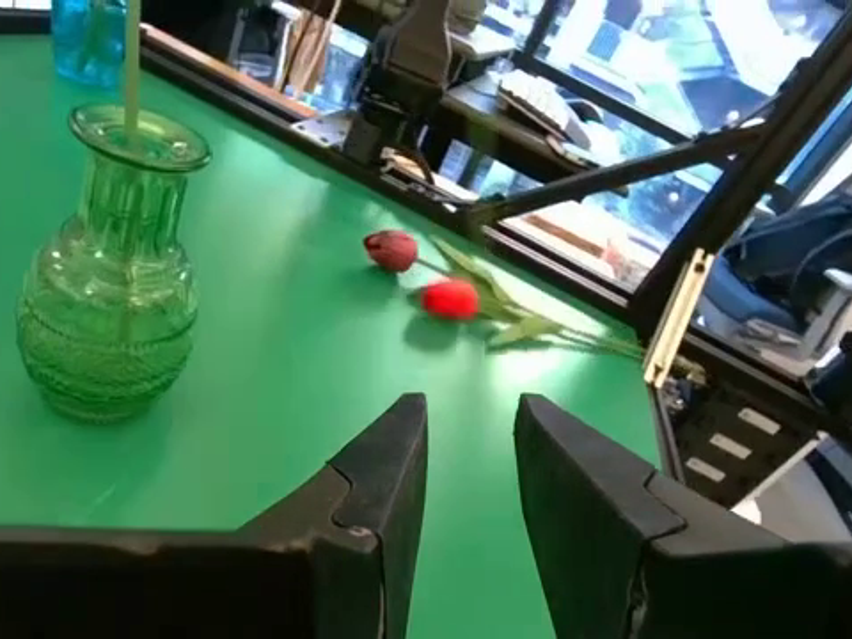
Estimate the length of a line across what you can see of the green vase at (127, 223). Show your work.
True span ≈ 13.6 cm
Opposite edges: (84, 419), (152, 114)
Span in the image = √((152 - 84)² + (419 - 114)²) = 312 px
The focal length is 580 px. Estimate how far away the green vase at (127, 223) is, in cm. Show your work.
Depth = focal length · true span / span in the image = 580 · 13.6 / 312 = 25.3 cm
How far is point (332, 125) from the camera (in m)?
0.721
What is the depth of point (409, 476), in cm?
7.8
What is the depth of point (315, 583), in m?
0.036
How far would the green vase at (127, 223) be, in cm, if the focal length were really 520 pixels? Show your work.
Depth = focal length · true span / span in the image = 520 · 13.6 / 312 = 22.7 cm
